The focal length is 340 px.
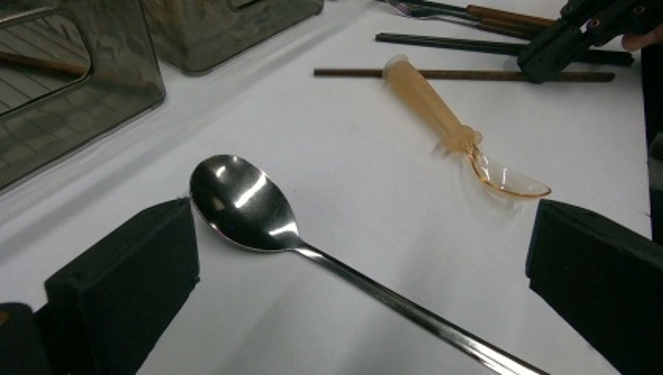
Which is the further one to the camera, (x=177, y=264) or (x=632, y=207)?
(x=632, y=207)

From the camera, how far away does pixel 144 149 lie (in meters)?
0.17

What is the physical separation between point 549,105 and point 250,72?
0.22m

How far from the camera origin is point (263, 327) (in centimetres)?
12.5

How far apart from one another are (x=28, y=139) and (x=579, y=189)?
0.910 feet

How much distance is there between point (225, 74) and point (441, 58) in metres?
0.17

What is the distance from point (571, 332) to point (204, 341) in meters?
0.14

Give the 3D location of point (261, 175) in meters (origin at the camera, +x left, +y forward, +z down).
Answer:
(0.031, 0.151, -0.005)

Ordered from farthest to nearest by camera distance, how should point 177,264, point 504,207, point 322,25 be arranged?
point 322,25 → point 504,207 → point 177,264

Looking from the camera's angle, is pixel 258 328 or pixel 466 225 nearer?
pixel 258 328

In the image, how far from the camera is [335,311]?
13.2 centimetres

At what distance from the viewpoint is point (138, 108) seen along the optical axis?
0.600 feet

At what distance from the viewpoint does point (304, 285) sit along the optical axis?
5.41 inches

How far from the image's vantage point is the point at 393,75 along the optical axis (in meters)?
0.23

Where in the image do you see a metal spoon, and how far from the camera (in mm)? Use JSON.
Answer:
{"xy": [243, 208], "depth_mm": 141}

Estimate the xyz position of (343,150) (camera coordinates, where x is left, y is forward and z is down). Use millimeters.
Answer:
(-6, 190, -21)

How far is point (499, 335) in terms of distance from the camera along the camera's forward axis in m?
0.13

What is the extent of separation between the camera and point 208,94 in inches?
8.11
